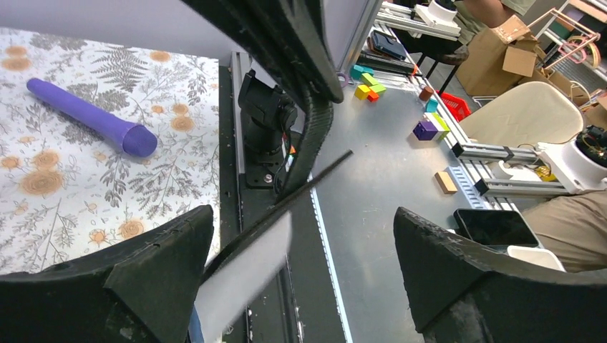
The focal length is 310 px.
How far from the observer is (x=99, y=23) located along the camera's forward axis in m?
0.63

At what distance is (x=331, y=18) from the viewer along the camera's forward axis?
0.71 meters

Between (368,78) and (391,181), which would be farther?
(368,78)

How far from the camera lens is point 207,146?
0.54 m

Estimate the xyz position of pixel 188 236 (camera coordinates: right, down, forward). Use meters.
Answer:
(-0.045, 0.024, 0.120)

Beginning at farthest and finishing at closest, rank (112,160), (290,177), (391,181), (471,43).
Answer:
(471,43), (391,181), (112,160), (290,177)

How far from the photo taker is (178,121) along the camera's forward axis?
55.6 centimetres

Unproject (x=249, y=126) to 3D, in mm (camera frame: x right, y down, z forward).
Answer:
(-95, -82, 528)

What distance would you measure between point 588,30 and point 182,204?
4.29 metres

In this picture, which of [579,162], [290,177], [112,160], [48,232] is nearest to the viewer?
[290,177]

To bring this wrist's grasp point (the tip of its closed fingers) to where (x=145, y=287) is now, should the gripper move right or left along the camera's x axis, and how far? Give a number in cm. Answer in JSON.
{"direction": "left", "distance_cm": 4.4}

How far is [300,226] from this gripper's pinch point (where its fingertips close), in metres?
0.34

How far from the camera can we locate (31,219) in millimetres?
383

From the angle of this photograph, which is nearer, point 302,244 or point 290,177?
point 290,177

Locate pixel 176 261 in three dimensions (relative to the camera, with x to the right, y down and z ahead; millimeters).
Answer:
(-46, 31, 109)

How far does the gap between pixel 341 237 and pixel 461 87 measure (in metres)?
3.01

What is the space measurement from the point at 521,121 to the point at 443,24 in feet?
1.82

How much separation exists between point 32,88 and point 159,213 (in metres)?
0.30

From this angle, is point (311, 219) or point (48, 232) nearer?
point (48, 232)

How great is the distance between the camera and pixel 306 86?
4.83 inches

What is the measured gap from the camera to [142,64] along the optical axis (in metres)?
0.63

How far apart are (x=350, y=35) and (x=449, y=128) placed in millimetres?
349

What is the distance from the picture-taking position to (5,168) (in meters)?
0.41

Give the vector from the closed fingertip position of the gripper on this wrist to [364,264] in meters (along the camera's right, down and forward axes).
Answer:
(0.094, 0.118, 0.322)

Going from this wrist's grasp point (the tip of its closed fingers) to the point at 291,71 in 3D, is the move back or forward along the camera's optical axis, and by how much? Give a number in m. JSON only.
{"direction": "back", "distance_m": 0.030}

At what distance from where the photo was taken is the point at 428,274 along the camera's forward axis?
0.11 m

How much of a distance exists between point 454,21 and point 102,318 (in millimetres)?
1604
